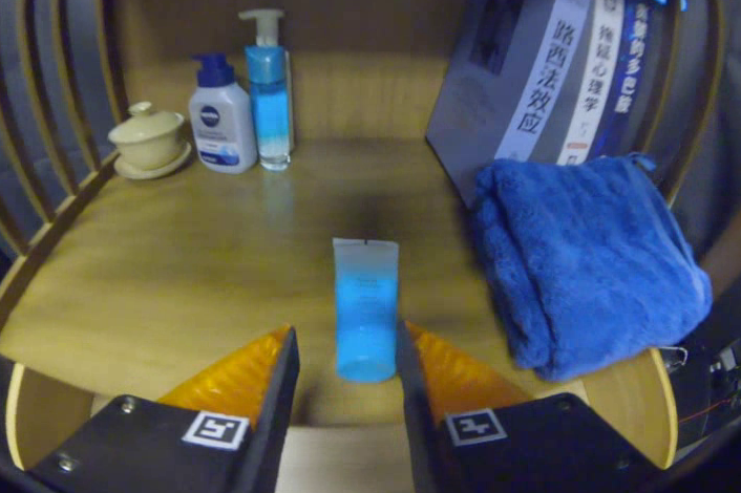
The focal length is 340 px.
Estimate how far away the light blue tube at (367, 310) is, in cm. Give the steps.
Real size ≈ 3.5 cm
Edge pixels: (336, 311), (398, 310)
Size in the image = √((398 − 336)² + (311 − 310)²) = 62 px
Depth = focal length × real size ÷ size in the image = 340 × 3.5 ÷ 62 = 19.2 cm
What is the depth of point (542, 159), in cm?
26.4
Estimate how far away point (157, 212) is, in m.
0.284
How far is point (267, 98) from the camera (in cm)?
30.3
